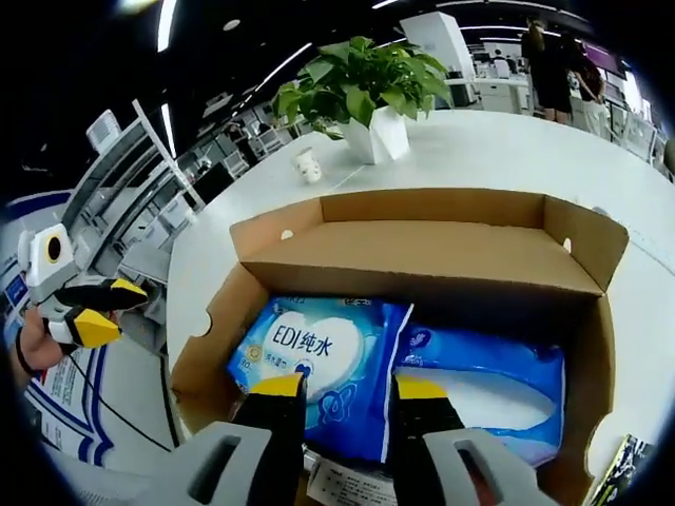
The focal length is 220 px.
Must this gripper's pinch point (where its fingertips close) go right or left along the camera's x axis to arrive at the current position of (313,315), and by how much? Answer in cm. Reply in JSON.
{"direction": "left", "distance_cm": 3.8}

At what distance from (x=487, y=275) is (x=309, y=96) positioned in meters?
0.443

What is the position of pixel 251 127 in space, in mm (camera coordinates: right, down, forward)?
(-2442, -3740, 4482)

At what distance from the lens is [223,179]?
2.108 metres

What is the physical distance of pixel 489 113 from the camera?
0.534 m

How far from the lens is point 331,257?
166mm

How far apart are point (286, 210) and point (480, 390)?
0.906 ft

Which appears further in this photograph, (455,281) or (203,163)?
(203,163)

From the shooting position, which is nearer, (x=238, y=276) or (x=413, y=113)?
(x=238, y=276)

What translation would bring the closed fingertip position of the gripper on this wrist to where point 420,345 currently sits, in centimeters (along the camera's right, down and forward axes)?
(3.1, -1.4, -1.1)

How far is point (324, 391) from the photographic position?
0.425 ft

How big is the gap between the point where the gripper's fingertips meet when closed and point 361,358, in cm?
0.4

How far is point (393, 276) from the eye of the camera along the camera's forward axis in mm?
128

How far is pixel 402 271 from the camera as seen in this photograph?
124mm

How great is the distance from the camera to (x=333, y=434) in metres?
0.104

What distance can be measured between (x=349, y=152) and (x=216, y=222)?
0.534m

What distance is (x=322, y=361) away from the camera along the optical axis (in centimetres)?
14.6

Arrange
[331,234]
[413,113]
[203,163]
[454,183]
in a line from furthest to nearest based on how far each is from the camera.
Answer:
[203,163]
[413,113]
[454,183]
[331,234]

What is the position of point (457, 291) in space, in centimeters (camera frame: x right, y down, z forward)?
(6.0, 1.1, 11.1)

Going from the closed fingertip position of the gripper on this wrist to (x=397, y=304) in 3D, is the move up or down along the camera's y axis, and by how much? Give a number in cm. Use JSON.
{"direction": "up", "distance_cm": 3.5}

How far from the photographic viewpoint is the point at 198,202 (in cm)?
145.9

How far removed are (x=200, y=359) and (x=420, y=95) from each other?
1.787 ft

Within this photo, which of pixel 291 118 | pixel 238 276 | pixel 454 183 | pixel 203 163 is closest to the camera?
pixel 238 276

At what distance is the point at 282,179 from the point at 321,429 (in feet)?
2.438

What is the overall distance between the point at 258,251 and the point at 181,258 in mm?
672

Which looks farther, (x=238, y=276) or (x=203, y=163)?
(x=203, y=163)

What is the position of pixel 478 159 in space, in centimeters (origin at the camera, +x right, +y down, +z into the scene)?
(25.7, -21.9, 33.9)
